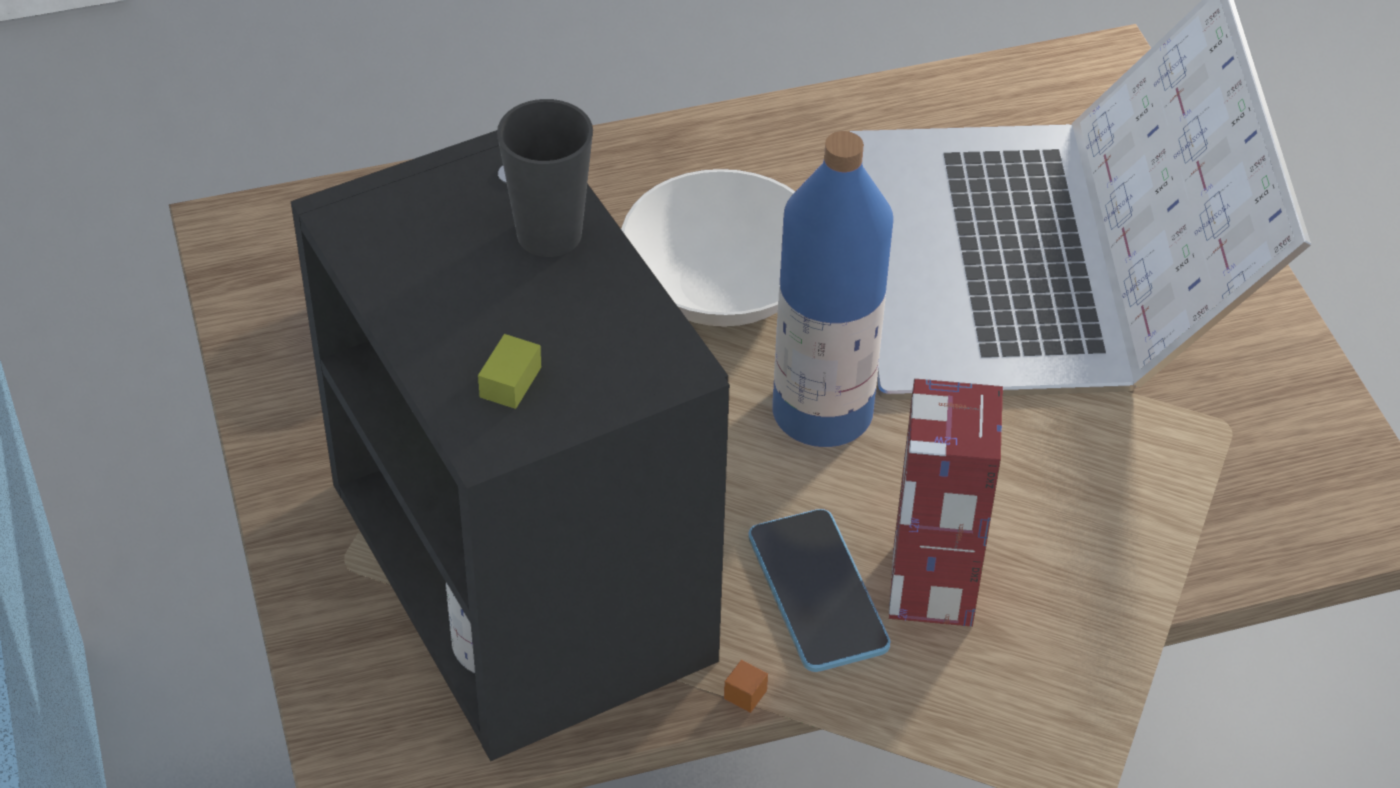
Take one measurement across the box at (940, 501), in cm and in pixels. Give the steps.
Actual span ≈ 7.1 cm
Edges: (899, 496), (992, 508)
Span in the image = √((992 - 899)² + (508 - 496)²) = 94 px
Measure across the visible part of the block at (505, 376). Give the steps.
Actual span ≈ 4.9 cm
Edges: (491, 400), (527, 341)
Span in the image = √((527 - 491)² + (400 - 341)²) = 69 px
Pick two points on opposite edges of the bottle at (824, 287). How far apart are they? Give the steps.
Actual span ≈ 8.6 cm
Edges: (779, 283), (885, 294)
Span in the image = √((885 - 779)² + (294 - 283)²) = 107 px
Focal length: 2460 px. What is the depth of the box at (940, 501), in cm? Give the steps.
Distance from the camera = focal length · actual span / span in the image = 2460 · 7.1 / 94 = 185.8 cm
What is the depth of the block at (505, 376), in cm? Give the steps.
Distance from the camera = focal length · actual span / span in the image = 2460 · 4.9 / 69 = 174.7 cm
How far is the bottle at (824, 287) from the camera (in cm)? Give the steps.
Distance from the camera = focal length · actual span / span in the image = 2460 · 8.6 / 107 = 197.7 cm
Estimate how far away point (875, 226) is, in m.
1.933
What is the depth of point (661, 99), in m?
3.360
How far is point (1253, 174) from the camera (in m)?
2.107
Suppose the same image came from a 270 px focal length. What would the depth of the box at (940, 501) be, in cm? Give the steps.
Distance from the camera = focal length · actual span / span in the image = 270 · 7.1 / 94 = 20.4 cm
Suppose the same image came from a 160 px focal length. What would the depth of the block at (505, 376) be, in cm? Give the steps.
Distance from the camera = focal length · actual span / span in the image = 160 · 4.9 / 69 = 11.4 cm
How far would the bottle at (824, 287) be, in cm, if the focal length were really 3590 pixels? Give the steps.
Distance from the camera = focal length · actual span / span in the image = 3590 · 8.6 / 107 = 288.5 cm
